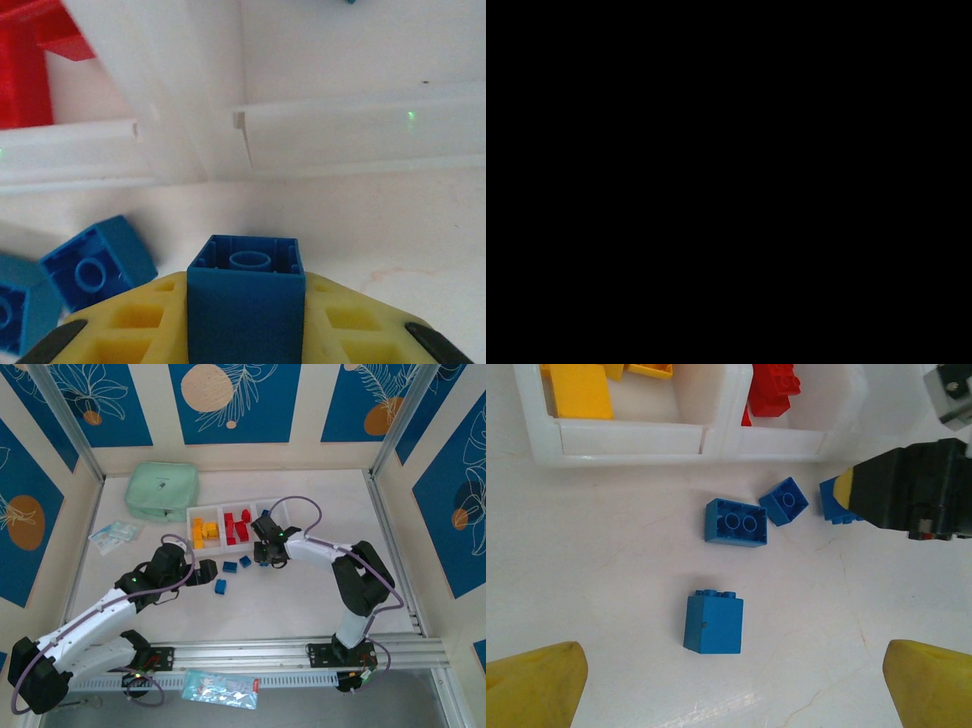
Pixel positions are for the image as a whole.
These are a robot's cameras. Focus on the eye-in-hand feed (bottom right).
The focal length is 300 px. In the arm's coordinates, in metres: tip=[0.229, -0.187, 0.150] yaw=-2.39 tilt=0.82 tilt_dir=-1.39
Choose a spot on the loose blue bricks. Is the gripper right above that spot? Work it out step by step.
Loose blue bricks: at (736, 522)
Going straight down, the gripper lands at: (637, 631)
Offset right in the picture: about 0.069 m
Offset up in the picture: about 0.084 m
Picture right, in the arm's axes = (cos(yaw), sin(yaw)) = (cos(-2.39), sin(-2.39)) = (-0.731, -0.683)
Picture up, in the arm's axes = (-sin(yaw), cos(yaw)) = (0.683, -0.731)
Move = offset right * picture right + offset up * picture up = 0.069 * (-0.731, -0.683) + 0.084 * (0.683, -0.731) = (0.007, -0.109) m
New position = tip + move = (0.229, -0.187) + (0.007, -0.109) = (0.236, -0.296) m
Length of the move = sqrt(0.007^2 + (-0.109)^2) = 0.109 m
Lined up (within 0.02 m)? 0.109 >= 0.02, so no
